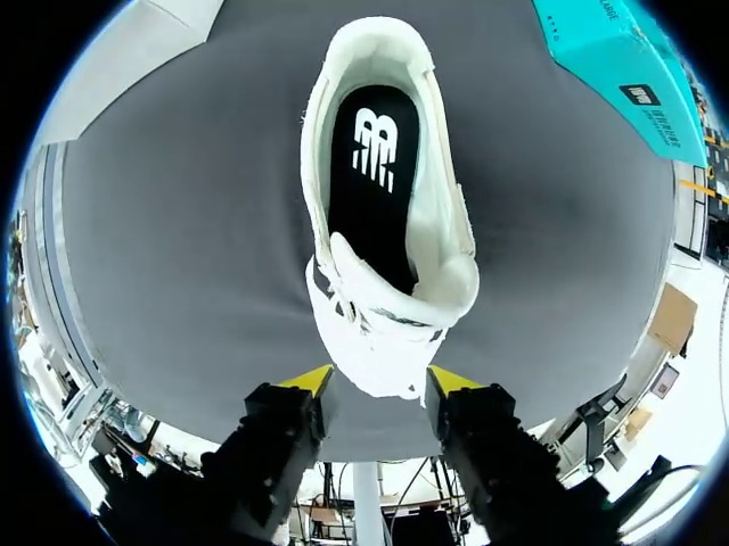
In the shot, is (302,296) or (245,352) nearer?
(302,296)

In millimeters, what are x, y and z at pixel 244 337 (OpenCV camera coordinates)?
(-158, 66, 237)

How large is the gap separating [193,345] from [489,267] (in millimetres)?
377

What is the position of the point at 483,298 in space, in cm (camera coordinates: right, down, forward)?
(11.1, 2.0, 24.5)

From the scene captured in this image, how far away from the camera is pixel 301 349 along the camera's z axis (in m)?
0.249

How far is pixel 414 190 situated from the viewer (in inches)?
6.06

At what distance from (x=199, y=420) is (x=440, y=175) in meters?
0.549

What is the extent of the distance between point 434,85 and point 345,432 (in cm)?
42.1

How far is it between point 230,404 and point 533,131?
0.541m

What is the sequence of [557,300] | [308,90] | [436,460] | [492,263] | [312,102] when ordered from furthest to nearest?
1. [436,460]
2. [557,300]
3. [492,263]
4. [308,90]
5. [312,102]

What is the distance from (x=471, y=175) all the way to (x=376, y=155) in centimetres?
9.8

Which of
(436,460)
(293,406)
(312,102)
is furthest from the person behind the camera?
(436,460)

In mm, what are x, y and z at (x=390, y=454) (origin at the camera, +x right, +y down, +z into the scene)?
(16, 328, 362)

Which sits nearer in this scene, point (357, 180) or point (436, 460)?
point (357, 180)

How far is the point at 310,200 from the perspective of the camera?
115 mm

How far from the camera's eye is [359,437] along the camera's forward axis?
1.073ft

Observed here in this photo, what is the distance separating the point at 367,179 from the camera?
154 mm

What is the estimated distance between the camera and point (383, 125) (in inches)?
5.39

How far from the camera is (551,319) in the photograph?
0.894 ft

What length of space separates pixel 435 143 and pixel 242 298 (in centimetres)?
22.5

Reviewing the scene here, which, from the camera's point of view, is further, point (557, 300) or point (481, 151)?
point (557, 300)

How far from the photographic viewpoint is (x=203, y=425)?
1.036 feet

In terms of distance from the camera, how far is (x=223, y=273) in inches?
8.14
